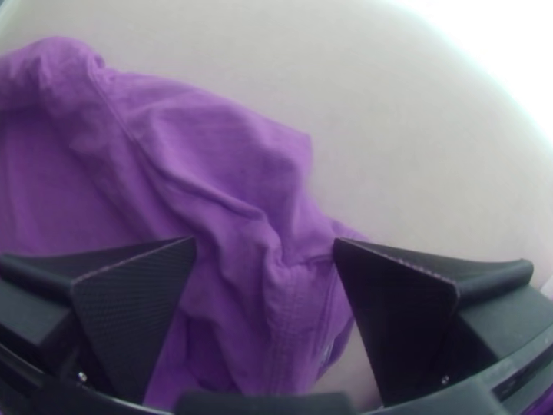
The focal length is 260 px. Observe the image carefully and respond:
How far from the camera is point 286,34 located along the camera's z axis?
6.02 inches

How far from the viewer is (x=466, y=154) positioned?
14.0 centimetres

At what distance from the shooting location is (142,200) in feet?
0.438

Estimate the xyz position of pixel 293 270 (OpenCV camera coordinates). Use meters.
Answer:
(0.008, 0.030, 0.123)

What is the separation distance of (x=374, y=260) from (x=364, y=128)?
3.76 inches

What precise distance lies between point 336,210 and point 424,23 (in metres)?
0.158

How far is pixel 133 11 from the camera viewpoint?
0.169 m

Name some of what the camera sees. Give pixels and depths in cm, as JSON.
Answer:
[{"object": "wrinkled cloth", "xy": [228, 208], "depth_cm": 12.8}]

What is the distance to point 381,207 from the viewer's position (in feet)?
0.488

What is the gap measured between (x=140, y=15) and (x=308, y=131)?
191 millimetres

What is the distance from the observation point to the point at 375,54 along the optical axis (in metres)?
0.146

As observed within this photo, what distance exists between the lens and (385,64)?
0.146 m

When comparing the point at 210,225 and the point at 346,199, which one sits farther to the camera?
the point at 346,199

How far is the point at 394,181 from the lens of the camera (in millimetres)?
148

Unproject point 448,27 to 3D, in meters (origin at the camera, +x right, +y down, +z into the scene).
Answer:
(0.139, -0.135, 0.137)

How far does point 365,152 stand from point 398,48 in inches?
3.23

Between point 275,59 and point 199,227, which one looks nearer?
point 199,227
